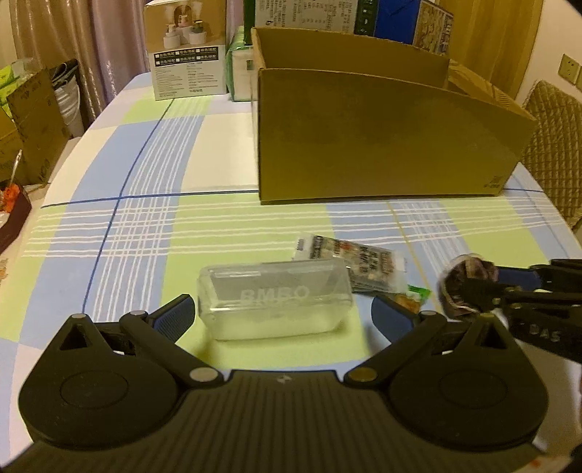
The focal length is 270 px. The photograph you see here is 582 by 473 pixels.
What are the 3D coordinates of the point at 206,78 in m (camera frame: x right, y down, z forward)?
(-0.133, -0.262, 0.392)

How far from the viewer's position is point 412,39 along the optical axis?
13.66 inches

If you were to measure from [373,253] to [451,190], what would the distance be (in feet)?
0.544

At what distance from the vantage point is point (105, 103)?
115.8 centimetres

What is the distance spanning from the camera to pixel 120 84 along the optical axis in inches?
44.30

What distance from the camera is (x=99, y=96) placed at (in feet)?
3.583

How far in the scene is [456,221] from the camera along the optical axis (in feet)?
0.867

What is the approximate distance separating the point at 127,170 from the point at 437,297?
354 millimetres

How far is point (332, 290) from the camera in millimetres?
148

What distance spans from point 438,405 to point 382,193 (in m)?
0.247

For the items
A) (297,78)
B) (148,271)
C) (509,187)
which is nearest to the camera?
(297,78)

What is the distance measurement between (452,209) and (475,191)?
54 mm

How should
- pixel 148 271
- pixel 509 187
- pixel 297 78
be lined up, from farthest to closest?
pixel 509 187, pixel 148 271, pixel 297 78

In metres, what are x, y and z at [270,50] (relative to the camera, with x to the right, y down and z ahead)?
(-0.021, -0.251, 0.312)

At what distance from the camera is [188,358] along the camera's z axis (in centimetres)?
6.7

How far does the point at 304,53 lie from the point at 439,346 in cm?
38.0

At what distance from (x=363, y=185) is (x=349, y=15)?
28.2 cm

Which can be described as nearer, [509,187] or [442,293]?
[442,293]

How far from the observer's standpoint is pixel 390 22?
33.9 cm

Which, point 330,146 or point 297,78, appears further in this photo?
point 330,146

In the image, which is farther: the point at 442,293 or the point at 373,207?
the point at 373,207

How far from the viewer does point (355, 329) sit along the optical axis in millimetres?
183

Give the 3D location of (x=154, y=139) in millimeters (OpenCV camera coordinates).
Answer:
(-180, -129, 325)
